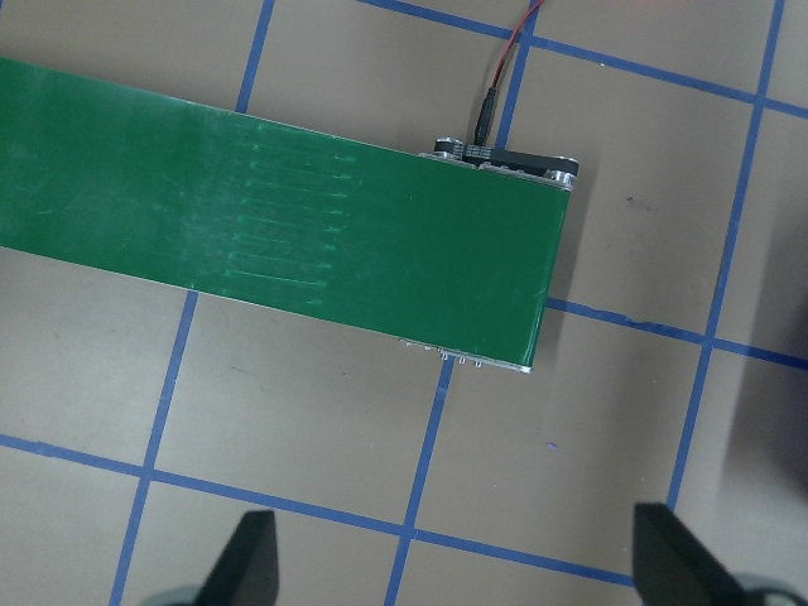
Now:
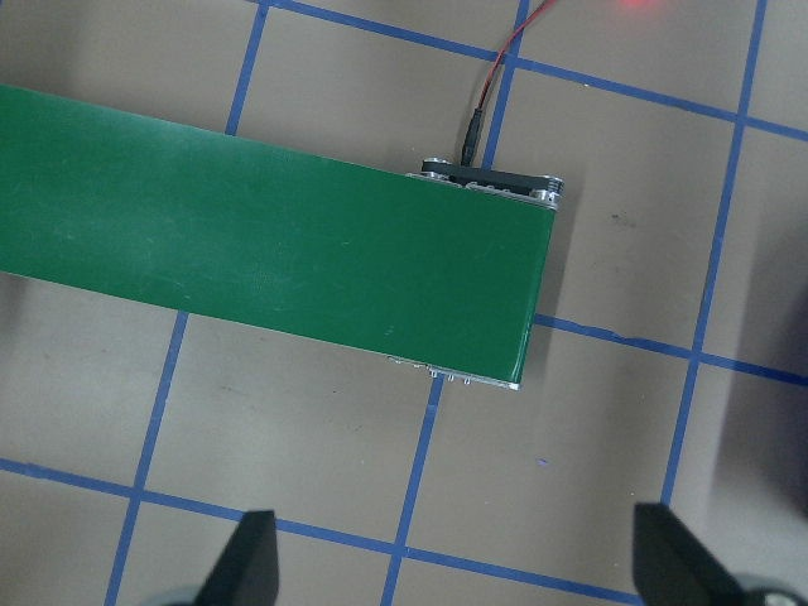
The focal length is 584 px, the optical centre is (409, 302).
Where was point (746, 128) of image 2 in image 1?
[765, 109]
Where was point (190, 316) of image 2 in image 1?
[199, 295]
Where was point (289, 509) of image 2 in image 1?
[299, 490]
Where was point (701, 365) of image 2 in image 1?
[714, 351]
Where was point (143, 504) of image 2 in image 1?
[153, 483]
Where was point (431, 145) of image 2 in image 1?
[443, 125]
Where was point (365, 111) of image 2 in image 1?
[377, 90]
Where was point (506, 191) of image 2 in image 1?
[521, 172]
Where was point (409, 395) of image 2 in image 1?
[419, 378]
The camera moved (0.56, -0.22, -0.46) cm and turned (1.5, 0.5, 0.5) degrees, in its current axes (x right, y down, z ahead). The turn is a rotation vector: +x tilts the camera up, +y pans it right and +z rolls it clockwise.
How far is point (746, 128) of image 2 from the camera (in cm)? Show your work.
Same point in image 1: (765, 109)
Lens distortion: small
With the camera's turn undone = (765, 109) rotated by (-1.5, -0.5, -0.5) degrees = (754, 124)
Parallax in x = 754 - 746 = 8 px, too small to triangulate
Depth ≈ 57.6 cm
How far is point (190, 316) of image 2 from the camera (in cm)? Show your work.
Same point in image 1: (199, 295)
Lens distortion: small
With the camera's turn undone = (199, 295) rotated by (-1.5, -0.5, -0.5) degrees = (193, 312)
Parallax in y = 312 - 316 = -4 px, too small to triangulate
Depth ≈ 53.7 cm
